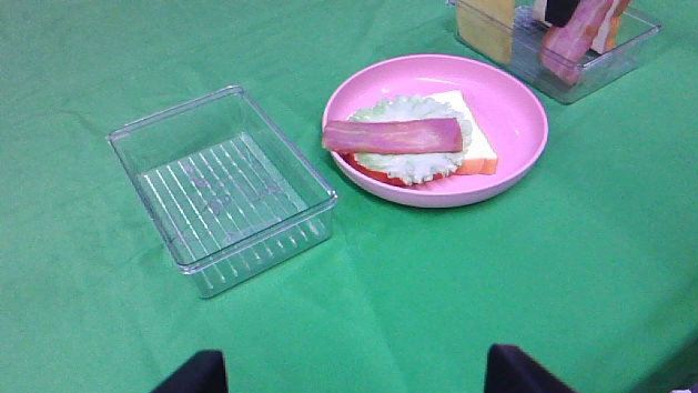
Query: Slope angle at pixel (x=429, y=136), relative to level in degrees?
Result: 14
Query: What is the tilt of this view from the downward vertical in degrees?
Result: 45
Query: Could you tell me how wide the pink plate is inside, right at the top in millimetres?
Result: 199
